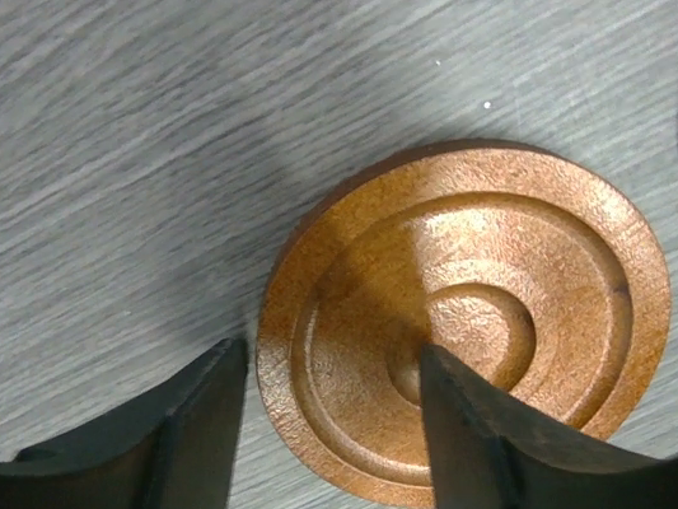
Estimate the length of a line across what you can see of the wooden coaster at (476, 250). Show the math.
Real size ~ 10.6 cm
Edge pixels: (260, 390), (652, 237)
Apparent size = sqrt((652 - 260)**2 + (390 - 237)**2) = 421 px
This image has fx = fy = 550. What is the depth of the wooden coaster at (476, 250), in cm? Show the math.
Distance from the camera = focal length * real size / apparent size = 550 * 10.6 / 421 = 13.8 cm
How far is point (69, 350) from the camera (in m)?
0.147
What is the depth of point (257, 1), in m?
0.114
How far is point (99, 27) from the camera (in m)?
0.114
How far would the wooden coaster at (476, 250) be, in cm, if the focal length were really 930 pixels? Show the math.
Distance from the camera = focal length * real size / apparent size = 930 * 10.6 / 421 = 23.4 cm
